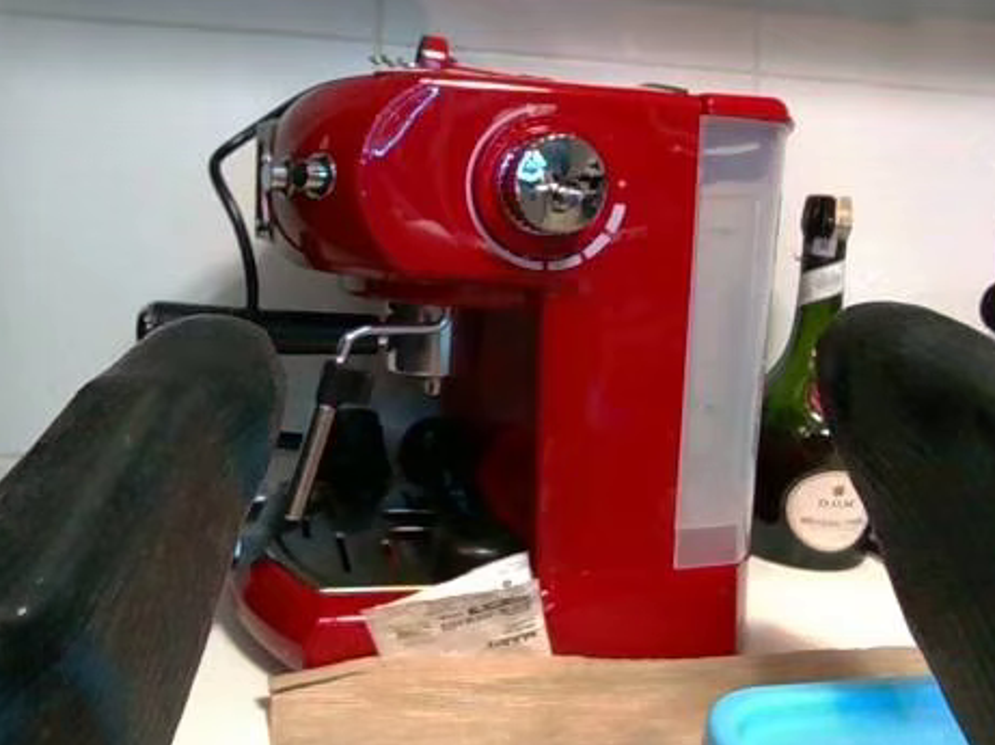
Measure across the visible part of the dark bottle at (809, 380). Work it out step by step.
Real span ~ 23.7 cm
Endpoints: (809, 197), (809, 566)
Span in the image = 566 - 197 = 369 px
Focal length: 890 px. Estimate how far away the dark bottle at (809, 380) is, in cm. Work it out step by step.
Distance from the camera = focal length * real span / span in the image = 890 * 23.7 / 369 = 57.2 cm
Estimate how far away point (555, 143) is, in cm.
38.9
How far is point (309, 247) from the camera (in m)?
0.418
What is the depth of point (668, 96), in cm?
41.2
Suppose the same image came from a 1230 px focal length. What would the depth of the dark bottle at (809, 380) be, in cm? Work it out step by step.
Distance from the camera = focal length * real span / span in the image = 1230 * 23.7 / 369 = 79.0 cm
